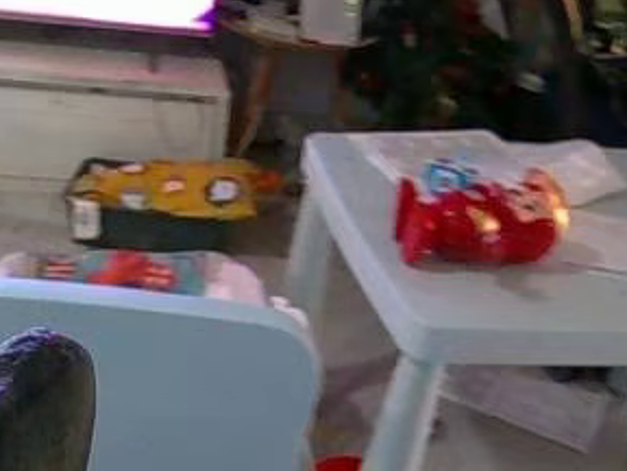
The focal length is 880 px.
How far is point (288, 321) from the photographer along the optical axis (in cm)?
52.8

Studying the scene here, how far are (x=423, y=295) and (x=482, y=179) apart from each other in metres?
0.184

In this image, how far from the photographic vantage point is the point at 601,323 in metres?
0.922

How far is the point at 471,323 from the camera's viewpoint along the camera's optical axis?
0.886m

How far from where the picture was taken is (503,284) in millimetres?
959

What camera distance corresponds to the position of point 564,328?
2.965 ft

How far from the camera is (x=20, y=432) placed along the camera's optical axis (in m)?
0.074

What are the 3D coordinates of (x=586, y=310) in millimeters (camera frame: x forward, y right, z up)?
(939, 288, -80)

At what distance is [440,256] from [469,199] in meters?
0.068

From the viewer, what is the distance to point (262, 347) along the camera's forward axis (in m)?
0.516

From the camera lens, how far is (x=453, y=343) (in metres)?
0.886

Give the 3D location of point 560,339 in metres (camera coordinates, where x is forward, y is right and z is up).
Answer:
(0.903, 0.252, -0.106)

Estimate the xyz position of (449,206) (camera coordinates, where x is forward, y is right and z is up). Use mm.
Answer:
(959, 145, 30)

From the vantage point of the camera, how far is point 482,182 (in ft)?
3.367

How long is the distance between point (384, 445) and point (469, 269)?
0.706 ft
